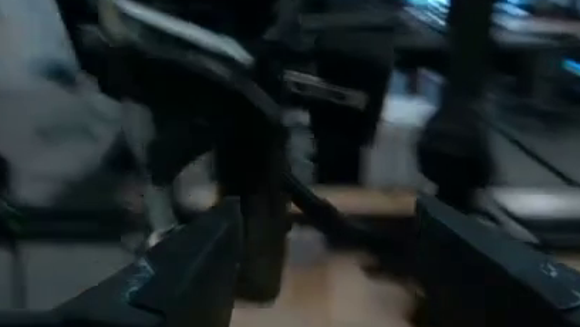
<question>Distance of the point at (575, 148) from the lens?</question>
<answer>Roughly 315.1 cm</answer>
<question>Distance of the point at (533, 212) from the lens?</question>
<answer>Roughly 62.3 cm</answer>
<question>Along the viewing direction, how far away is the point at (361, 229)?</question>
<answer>Roughly 55.9 cm</answer>
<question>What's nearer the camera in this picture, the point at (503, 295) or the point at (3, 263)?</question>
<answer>The point at (503, 295)</answer>
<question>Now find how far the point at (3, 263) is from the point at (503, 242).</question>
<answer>Roughly 60.2 cm</answer>
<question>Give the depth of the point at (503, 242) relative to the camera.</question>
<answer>Roughly 8.2 cm</answer>
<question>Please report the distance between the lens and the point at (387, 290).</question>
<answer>Roughly 49.1 cm</answer>
